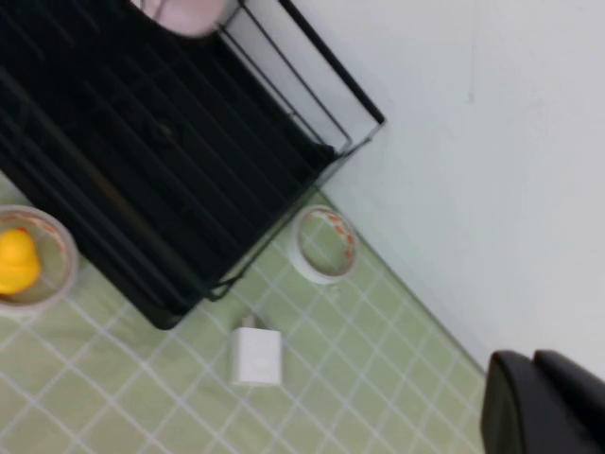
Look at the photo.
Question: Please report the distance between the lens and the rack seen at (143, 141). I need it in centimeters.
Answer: Around 55 cm.

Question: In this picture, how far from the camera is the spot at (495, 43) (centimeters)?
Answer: Around 48 cm.

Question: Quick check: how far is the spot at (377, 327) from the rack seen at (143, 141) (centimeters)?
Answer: Around 33 cm.

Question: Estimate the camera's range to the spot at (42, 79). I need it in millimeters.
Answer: Around 517 mm.

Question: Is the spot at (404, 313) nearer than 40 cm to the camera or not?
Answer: No.

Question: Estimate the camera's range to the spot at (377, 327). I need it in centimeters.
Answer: Around 66 cm.

